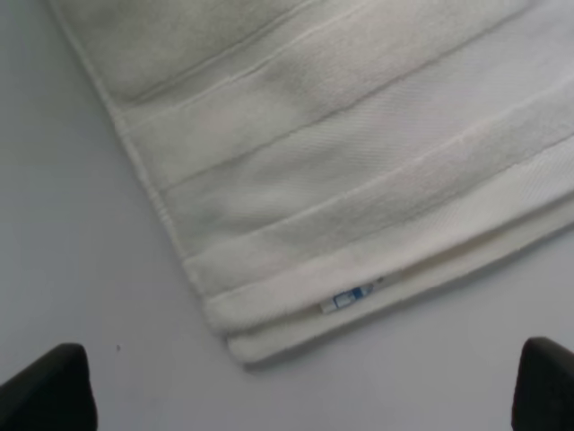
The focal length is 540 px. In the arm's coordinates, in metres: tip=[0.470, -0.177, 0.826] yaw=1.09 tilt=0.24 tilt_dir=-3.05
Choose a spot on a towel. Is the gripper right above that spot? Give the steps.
Towel: pixel (360, 162)
Where the gripper would land: (329, 249)
Gap right in the image ≈ 0.011 m
Gap up in the image ≈ 0.035 m
Image right, in the arm's axes = (cos(yaw), sin(yaw)) = (cos(1.09), sin(1.09)) = (0.462, 0.887)
Image up, in the arm's axes = (-sin(yaw), cos(yaw)) = (-0.887, 0.462)
Move = gap right × image right + gap up × image up = 0.011 × (0.462, 0.887) + 0.035 × (-0.887, 0.462) = (-0.026, 0.026) m
New position = tip + move = (0.470, -0.177) + (-0.026, 0.026) = (0.444, -0.151) m
Distance to move = √((-0.026)² + 0.026²) = 0.037 m
Lined up (within 0.02 m)? 0.037 ≥ 0.02, so no
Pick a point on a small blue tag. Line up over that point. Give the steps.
Small blue tag: pixel (350, 295)
Where the gripper would land: (329, 249)
Gap right in the image ≈ 0.007 m
Gap up in the image ≈ -0.019 m
Image right, in the arm's axes = (cos(yaw), sin(yaw)) = (cos(1.09), sin(1.09)) = (0.462, 0.887)
Image up, in the arm's axes = (-sin(yaw), cos(yaw)) = (-0.887, 0.462)
Move = gap right × image right + gap up × image up = 0.007 × (0.462, 0.887) + (-0.019) × (-0.887, 0.462) = (0.020, -0.003) m
New position = tip + move = (0.470, -0.177) + (0.020, -0.003) = (0.490, -0.180) m
Distance to move = √(0.020² + (-0.003)²) = 0.02022 m
Lined up before moving (within 0.02 m)? 0.02022 ≥ 0.02, so no
